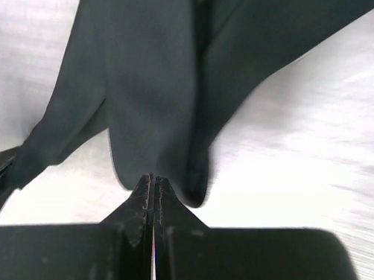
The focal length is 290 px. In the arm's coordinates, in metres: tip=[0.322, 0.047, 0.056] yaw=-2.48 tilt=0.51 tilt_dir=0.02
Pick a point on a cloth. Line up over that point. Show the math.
Cloth: at (146, 81)
Where the gripper would land: (180, 149)
Error right in the picture: about -0.022 m
Error up in the picture: about 0.039 m
Picture right, in the arm's axes = (cos(yaw), sin(yaw)) = (cos(-2.48), sin(-2.48)) = (-0.789, -0.614)
Picture up, in the arm's axes = (-sin(yaw), cos(yaw)) = (0.614, -0.789)
Move = error right * picture right + error up * picture up = -0.022 * (-0.789, -0.614) + 0.039 * (0.614, -0.789) = (0.041, -0.017) m
Goal = tip + move = (0.322, 0.047) + (0.041, -0.017) = (0.363, 0.030) m
Distance to move = sqrt(0.041^2 + (-0.017)^2) = 0.044 m
Lined up before moving (within 0.02 m)? 0.044 >= 0.02, so no
